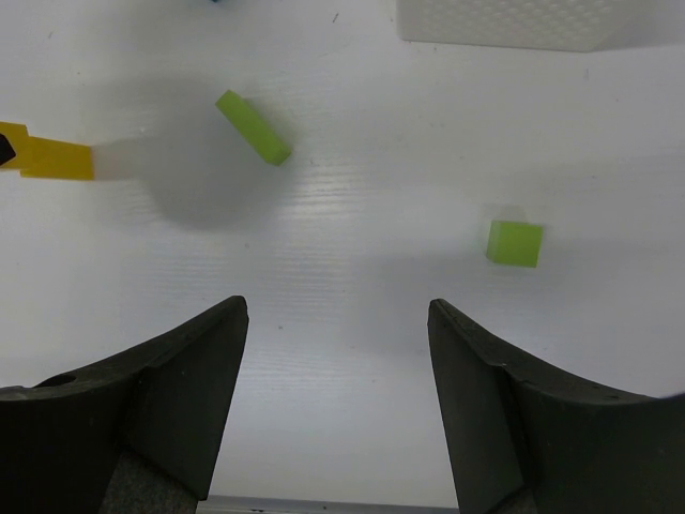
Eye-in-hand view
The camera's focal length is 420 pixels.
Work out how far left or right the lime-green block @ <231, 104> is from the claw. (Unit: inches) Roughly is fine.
left: 3 inches
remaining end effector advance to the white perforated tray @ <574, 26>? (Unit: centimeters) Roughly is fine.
15 centimeters
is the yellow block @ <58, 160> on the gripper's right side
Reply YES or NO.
NO
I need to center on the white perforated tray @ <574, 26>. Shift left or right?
right
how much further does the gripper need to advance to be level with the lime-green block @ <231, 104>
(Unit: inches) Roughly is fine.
6 inches
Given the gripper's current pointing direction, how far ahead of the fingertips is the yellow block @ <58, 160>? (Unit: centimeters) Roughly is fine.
14 centimeters
